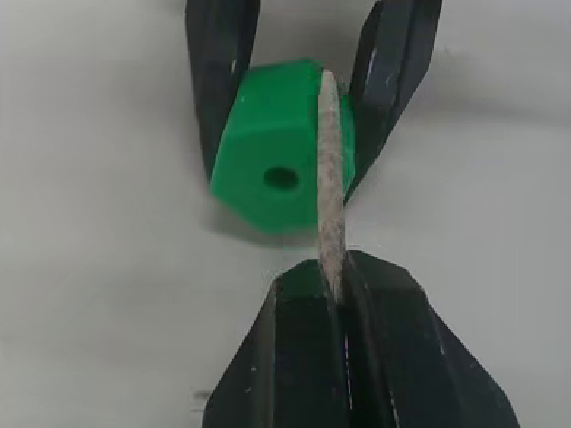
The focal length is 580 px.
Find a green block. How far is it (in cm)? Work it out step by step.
Position in the image: (265, 158)
Opposite edges: (262, 229), (268, 66)
Apparent span = √((268 − 262)² + (229 − 66)²) = 163 px
True span ≈ 3.9 cm
Distance from the camera = focal length × true span ÷ apparent span = 580 × 3.9 ÷ 163 = 13.9 cm
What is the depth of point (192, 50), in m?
0.14
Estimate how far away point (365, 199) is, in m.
0.15
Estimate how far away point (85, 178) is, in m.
0.15
